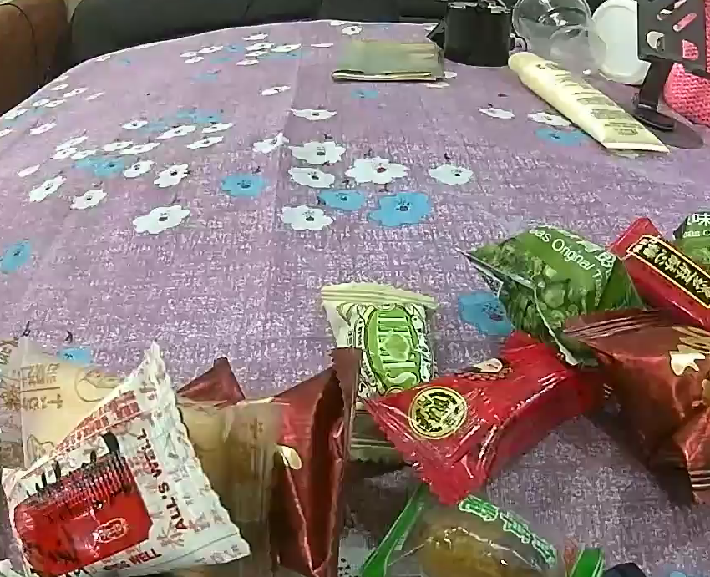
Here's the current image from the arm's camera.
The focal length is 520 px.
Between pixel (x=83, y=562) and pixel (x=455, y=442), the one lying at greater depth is pixel (x=455, y=442).
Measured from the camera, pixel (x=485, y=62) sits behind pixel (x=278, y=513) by 32.0 cm.
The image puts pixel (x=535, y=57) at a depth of 35.2 cm.
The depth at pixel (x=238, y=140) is 28.3 cm.
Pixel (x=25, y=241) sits 22.8 cm from the camera.
